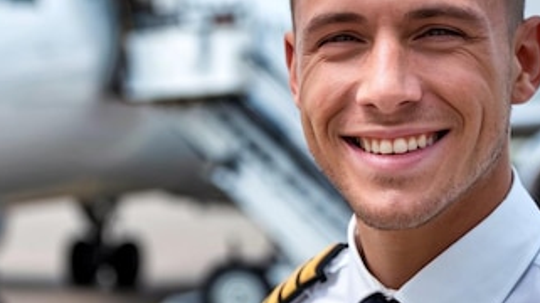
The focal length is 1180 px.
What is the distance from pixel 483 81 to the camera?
1.19 meters

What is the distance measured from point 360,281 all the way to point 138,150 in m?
8.70

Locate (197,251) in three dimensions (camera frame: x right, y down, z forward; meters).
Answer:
(-1.27, 1.75, 20.75)

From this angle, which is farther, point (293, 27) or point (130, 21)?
point (130, 21)

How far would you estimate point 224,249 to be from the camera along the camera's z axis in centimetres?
2148

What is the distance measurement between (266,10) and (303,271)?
10389 mm

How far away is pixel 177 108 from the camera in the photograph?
8.73 meters

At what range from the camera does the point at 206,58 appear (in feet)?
28.1

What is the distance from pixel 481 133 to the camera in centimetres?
120

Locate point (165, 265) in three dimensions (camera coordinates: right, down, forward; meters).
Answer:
(-1.59, 1.73, 18.00)

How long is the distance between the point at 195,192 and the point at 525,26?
11.1m

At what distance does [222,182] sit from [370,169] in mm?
7409

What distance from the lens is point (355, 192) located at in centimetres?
123

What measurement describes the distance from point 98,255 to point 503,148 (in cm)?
1328

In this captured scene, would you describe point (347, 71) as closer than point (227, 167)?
Yes

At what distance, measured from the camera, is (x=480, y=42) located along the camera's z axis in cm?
118

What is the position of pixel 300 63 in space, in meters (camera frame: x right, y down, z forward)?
(0.03, -0.09, 1.27)

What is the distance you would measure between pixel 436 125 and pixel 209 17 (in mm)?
7629

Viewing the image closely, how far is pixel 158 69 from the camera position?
28.4 ft

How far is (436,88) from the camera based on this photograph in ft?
3.88

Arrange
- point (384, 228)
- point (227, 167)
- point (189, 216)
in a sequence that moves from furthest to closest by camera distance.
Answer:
point (189, 216) > point (227, 167) > point (384, 228)

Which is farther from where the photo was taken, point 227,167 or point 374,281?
point 227,167

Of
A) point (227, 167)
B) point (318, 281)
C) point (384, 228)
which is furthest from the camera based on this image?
point (227, 167)
